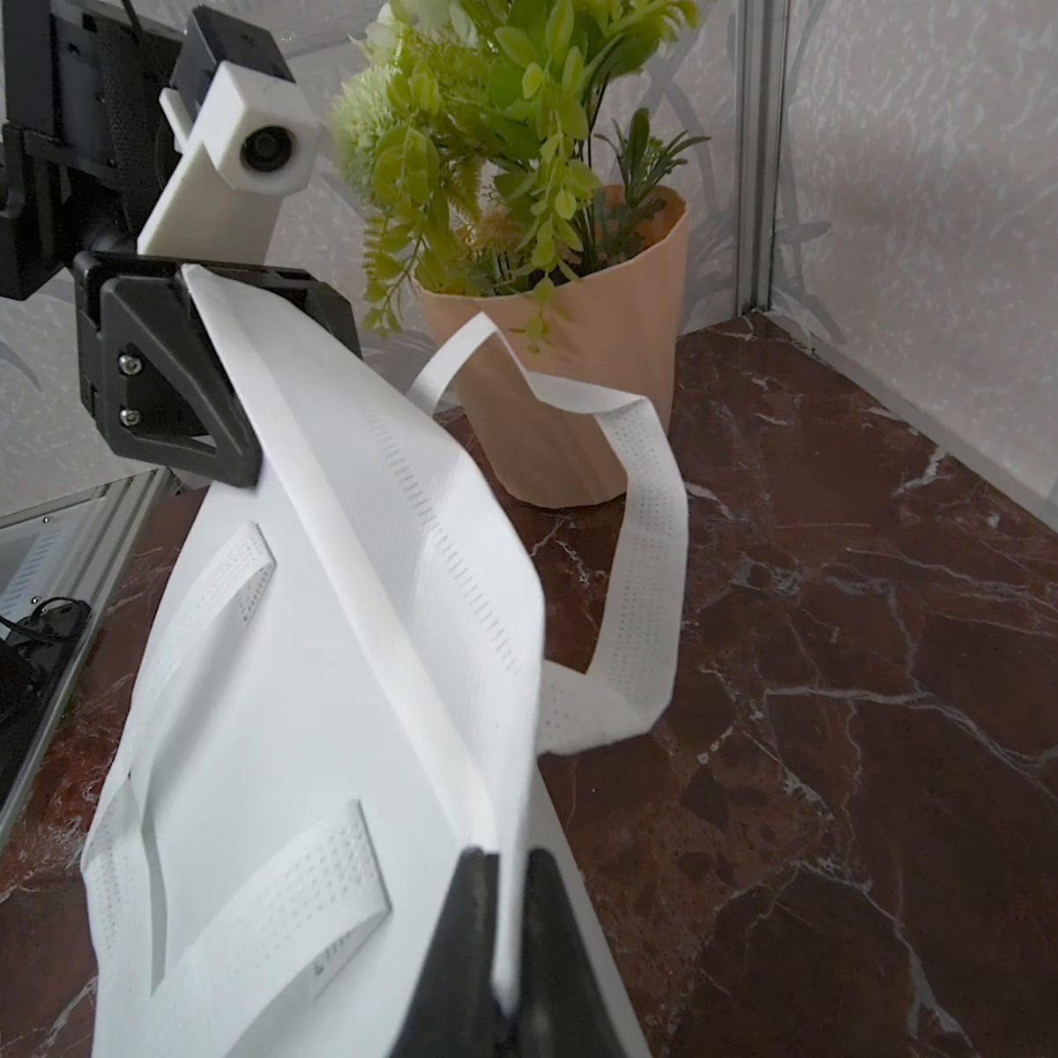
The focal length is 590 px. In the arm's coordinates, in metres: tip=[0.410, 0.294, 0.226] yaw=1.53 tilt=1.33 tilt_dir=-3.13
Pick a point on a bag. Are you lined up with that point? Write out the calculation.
Bag: pixel (353, 699)
Spot straight below the gripper: (506, 872)
Gap right in the image ≈ -0.042 m
Gap up in the image ≈ 0.047 m
Image right, in the arm's axes = (cos(yaw), sin(yaw)) = (cos(1.53), sin(1.53)) = (0.041, 0.999)
Image up, in the arm's axes = (-sin(yaw), cos(yaw)) = (-0.999, 0.041)
Move = gap right · image right + gap up · image up = -0.042 · (0.041, 0.999) + 0.047 · (-0.999, 0.041) = (-0.049, -0.040) m
New position = tip + move = (0.410, 0.294) + (-0.049, -0.040) = (0.361, 0.254) m
Length of the move = √((-0.049)² + (-0.040)²) = 0.063 m
Lined up (within 0.02 m)? 0.063 ≥ 0.02, so no
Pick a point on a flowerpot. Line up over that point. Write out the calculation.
Flowerpot: pixel (612, 317)
Spot straight below the gripper: (506, 872)
Gap right in the image ≈ 0.054 m
Gap up in the image ≈ 0.327 m
Image right, in the arm's axes = (cos(yaw), sin(yaw)) = (cos(1.53), sin(1.53)) = (0.041, 0.999)
Image up, in the arm's axes = (-sin(yaw), cos(yaw)) = (-0.999, 0.041)
Move = gap right · image right + gap up · image up = 0.054 · (0.041, 0.999) + 0.327 · (-0.999, 0.041) = (-0.324, 0.067) m
New position = tip + move = (0.410, 0.294) + (-0.324, 0.067) = (0.086, 0.361) m
Length of the move = √((-0.324)² + 0.067²) = 0.331 m
Lined up before moving (within 0.02 m)? 0.331 ≥ 0.02, so no
